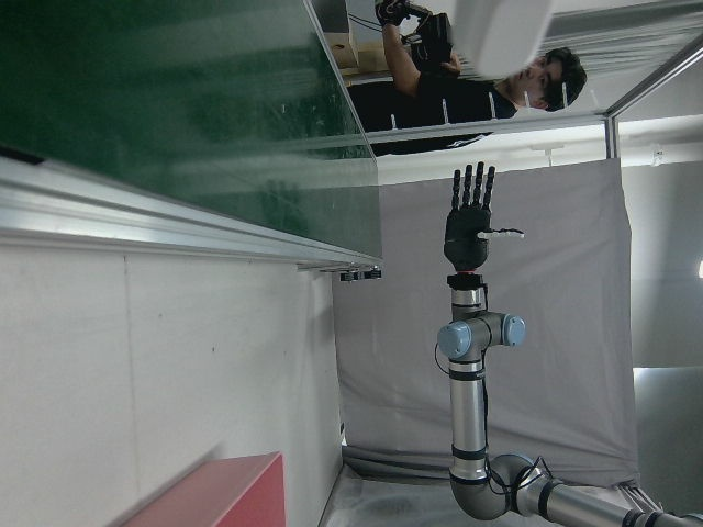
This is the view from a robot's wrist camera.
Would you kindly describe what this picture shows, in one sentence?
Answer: A sideways view of a workspace shows a robot arm with a black five-fingered hand in front of a large hanging cloth, with a green board, a pale surface, a block at the edge and a person in dark clothes in the background.
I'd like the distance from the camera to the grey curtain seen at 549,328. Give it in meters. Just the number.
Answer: 1.627
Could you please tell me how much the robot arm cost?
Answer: Can't tell from a photo.
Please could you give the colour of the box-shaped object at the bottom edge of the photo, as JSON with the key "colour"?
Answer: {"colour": "red"}
